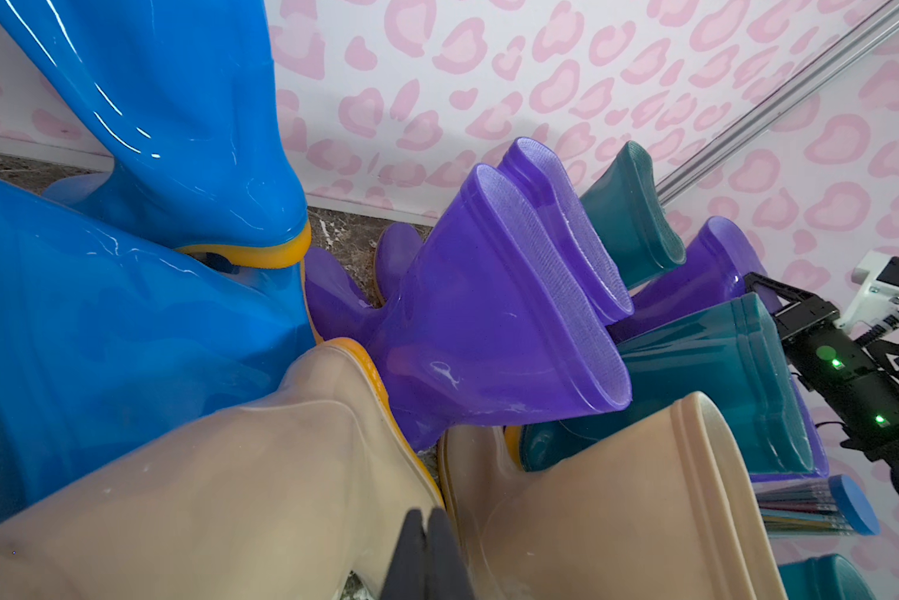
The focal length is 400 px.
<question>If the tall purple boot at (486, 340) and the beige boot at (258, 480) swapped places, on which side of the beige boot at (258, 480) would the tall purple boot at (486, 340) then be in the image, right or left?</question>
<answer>left</answer>
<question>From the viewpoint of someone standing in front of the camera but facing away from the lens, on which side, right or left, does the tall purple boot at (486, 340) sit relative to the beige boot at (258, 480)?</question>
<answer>right</answer>
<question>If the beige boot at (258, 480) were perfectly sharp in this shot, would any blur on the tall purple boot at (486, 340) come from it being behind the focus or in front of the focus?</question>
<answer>behind the focus</answer>
